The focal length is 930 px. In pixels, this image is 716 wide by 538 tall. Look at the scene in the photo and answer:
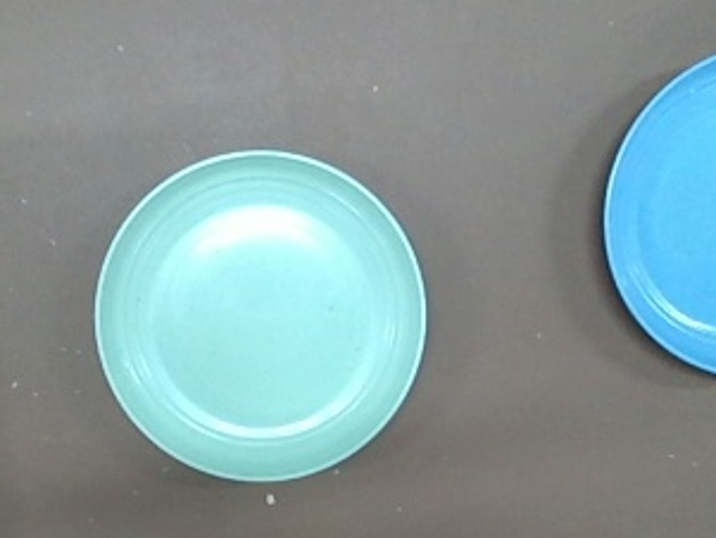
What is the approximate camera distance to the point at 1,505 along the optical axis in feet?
1.834

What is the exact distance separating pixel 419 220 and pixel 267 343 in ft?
0.397

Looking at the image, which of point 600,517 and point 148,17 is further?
point 600,517

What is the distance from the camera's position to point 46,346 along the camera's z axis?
56.0 cm

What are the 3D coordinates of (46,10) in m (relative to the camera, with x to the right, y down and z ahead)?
(-0.188, -0.155, 0.556)

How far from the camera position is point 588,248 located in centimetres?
59.4

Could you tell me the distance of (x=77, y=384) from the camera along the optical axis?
0.563 m

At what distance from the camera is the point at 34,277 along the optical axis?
559mm

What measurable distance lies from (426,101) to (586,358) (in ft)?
0.619

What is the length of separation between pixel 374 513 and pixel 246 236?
0.194 metres

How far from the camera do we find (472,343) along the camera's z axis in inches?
23.20

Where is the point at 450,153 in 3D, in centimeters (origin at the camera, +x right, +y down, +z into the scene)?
(5.5, -6.9, 58.5)

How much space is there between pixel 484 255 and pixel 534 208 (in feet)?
0.137

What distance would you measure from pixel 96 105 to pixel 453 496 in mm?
331

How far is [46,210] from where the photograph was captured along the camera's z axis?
1.833ft

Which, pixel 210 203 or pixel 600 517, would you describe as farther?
pixel 600 517

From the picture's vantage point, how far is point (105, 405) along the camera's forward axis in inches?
22.25

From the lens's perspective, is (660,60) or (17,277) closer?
(17,277)

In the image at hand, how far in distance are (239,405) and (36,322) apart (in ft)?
0.449

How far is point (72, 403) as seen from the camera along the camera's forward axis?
563 millimetres

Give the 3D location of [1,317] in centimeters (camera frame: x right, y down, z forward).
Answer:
(-22.3, 3.0, 55.7)
